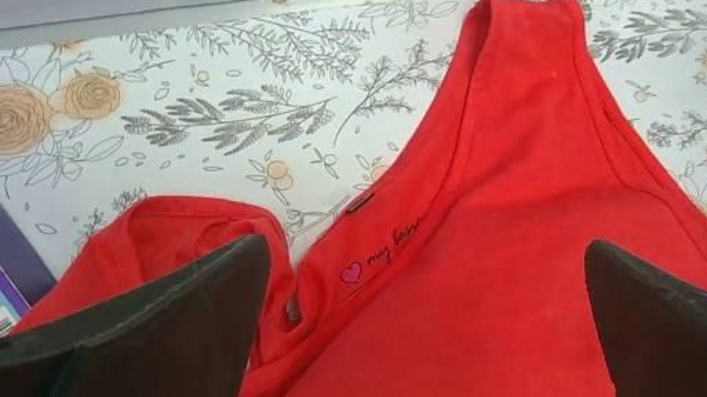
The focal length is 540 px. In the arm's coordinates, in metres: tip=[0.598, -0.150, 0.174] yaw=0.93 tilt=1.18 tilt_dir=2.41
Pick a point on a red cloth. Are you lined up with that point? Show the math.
Red cloth: pixel (438, 379)
Where the gripper would land, going straight down: (369, 295)
Offset right in the picture ≈ 0.029 m
Offset up in the picture ≈ -0.039 m
Picture right, in the arm's axes = (cos(yaw), sin(yaw)) = (cos(0.93), sin(0.93)) = (0.598, 0.802)
Picture up, in the arm's axes = (-sin(yaw), cos(yaw)) = (-0.802, 0.598)
Move = offset right × picture right + offset up × picture up = 0.029 × (0.598, 0.802) + (-0.039) × (-0.802, 0.598) = (0.049, 0.000) m
Target = tip + move = (0.598, -0.150) + (0.049, 0.000) = (0.647, -0.150) m
Distance to move = √(0.049² + 0.000²) = 0.049 m
Lined up (within 0.02 m)? 0.049 ≥ 0.02, so no
